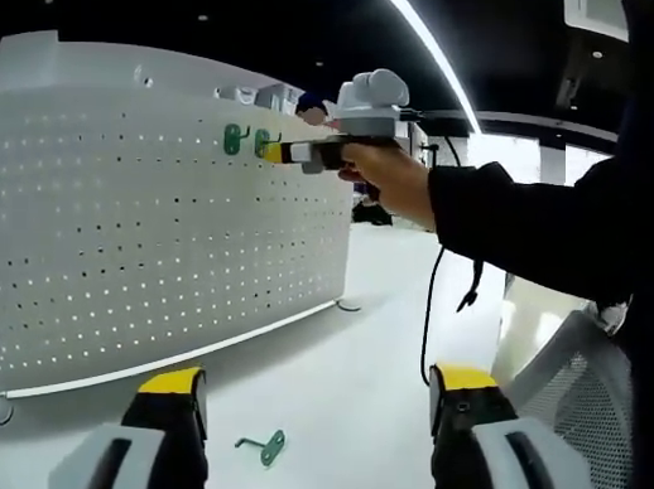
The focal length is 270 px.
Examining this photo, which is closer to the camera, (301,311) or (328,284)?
(301,311)

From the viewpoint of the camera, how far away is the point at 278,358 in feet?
1.233

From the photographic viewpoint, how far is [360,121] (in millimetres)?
248

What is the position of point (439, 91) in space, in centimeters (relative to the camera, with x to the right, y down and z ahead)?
(186.5, -248.3, 355.3)

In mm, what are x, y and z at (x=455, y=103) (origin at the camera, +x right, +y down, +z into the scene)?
(2300, -2483, 3876)

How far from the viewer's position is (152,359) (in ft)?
0.946

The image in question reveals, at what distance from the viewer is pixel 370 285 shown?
73.5 centimetres

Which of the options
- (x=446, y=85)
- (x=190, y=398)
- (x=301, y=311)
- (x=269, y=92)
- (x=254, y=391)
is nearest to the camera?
(x=190, y=398)

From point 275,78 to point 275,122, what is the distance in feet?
11.389

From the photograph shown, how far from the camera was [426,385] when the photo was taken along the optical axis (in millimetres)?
324

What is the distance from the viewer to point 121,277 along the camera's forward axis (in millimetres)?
249

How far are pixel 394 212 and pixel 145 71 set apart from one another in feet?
9.781

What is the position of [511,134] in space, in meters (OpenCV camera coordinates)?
(3.705, -2.179, 4.043)

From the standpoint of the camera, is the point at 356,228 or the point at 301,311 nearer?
the point at 301,311

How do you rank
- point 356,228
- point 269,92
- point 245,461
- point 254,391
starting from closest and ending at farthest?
point 245,461 → point 254,391 → point 356,228 → point 269,92

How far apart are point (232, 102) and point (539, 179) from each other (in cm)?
537.4

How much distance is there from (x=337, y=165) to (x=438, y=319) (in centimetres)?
42.1

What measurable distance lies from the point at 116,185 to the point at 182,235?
10.9 centimetres

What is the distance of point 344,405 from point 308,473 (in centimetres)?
11.2

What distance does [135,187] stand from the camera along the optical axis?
246mm

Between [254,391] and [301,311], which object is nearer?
[254,391]

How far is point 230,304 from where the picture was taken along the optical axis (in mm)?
383

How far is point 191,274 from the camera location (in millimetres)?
325
